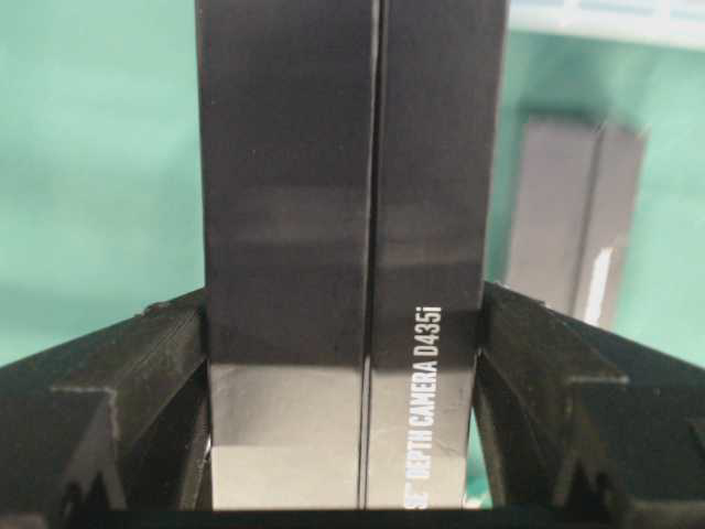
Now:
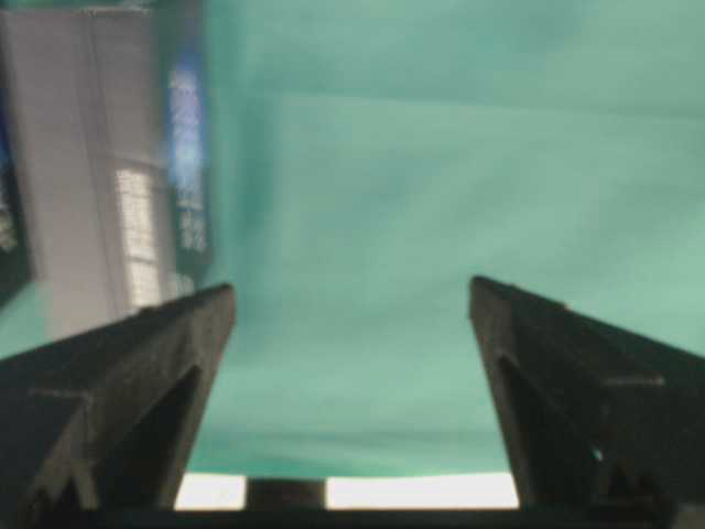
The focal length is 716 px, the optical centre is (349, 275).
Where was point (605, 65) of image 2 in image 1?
out of view
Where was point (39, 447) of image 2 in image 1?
on the gripper
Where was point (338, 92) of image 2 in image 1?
out of view
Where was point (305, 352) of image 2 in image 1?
hidden
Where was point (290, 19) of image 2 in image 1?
out of view
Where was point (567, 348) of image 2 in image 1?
on the gripper
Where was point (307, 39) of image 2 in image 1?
out of view
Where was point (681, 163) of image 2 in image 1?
out of view
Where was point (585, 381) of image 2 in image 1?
on the gripper
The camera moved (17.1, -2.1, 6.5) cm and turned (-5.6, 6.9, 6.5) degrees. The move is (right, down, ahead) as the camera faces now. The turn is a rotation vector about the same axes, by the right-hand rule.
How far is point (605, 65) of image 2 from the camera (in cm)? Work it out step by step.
In image 1: out of view, so can't triangulate
Depth by eye: about 33.3 cm
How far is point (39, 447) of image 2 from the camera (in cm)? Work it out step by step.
In image 1: it moves with the camera, so can't triangulate
Depth by eye: about 7.6 cm
